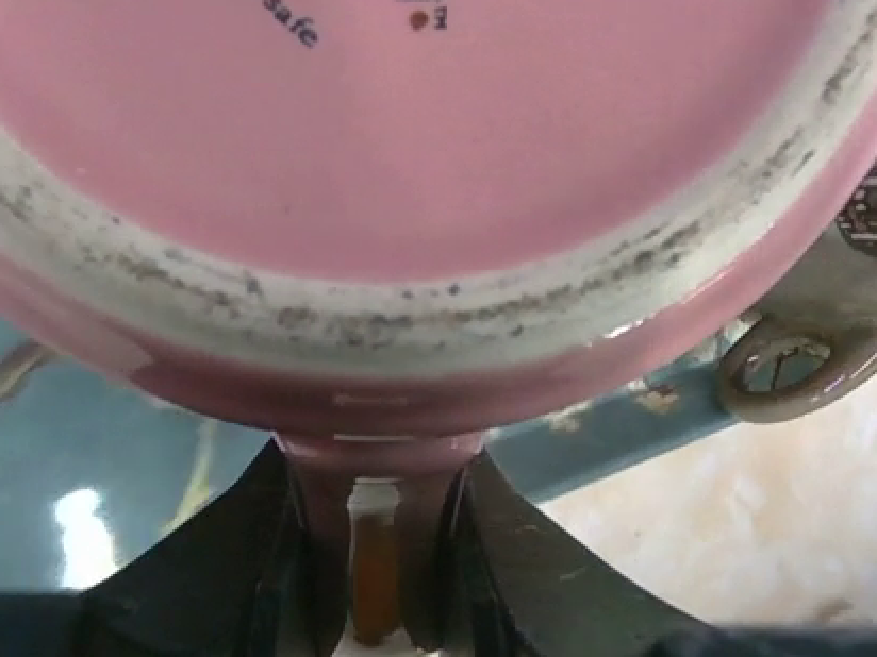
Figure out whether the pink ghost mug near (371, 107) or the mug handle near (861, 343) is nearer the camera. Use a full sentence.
The mug handle near (861, 343) and the pink ghost mug near (371, 107) differ in depth, and the closer of them is the pink ghost mug.
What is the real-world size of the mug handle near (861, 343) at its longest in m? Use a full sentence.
At full length, the mug handle near (861, 343) measures close to 0.036 meters.
